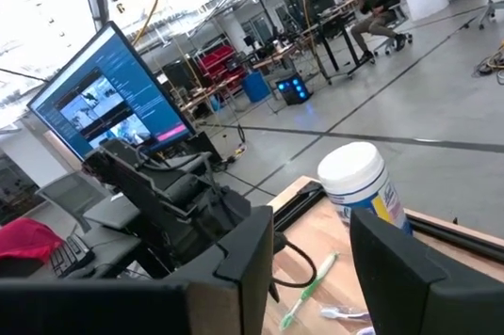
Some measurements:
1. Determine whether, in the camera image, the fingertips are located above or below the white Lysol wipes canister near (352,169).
The fingertips appear below the white Lysol wipes canister near (352,169) in the camera image.
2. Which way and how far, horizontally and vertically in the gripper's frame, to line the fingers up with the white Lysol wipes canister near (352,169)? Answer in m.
The gripper should go 0.095 m right and 0.114 m down.
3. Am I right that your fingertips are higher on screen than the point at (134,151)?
No.
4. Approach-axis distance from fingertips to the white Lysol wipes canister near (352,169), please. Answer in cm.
Estimated 34.6 cm.
